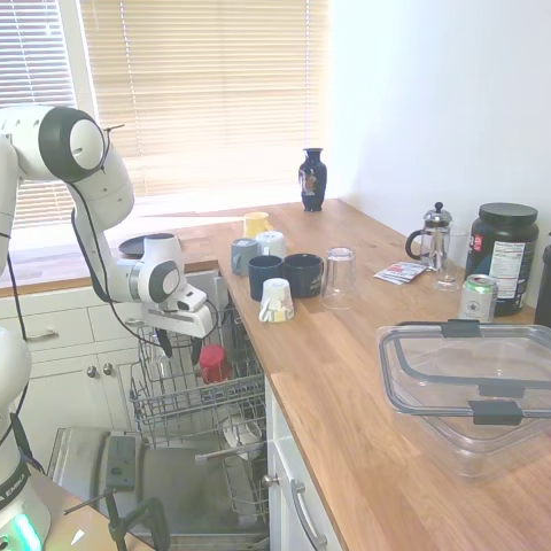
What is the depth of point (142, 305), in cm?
114.2
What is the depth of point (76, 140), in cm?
61.1
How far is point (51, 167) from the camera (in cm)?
62.2
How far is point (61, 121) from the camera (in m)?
0.60
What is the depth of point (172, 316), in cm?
110.9
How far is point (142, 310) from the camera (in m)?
1.15
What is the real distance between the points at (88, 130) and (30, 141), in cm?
7.9
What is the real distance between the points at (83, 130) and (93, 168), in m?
0.06
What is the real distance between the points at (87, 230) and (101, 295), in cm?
18.3
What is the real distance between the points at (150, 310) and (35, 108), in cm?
60.4
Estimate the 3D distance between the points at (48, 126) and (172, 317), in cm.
59.4
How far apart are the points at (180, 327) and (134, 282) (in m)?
0.21
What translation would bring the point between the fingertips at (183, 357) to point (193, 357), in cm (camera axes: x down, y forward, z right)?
-0.7, -3.7, 3.1
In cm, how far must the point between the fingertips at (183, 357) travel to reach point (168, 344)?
5.2
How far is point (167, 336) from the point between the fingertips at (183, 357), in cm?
6.9
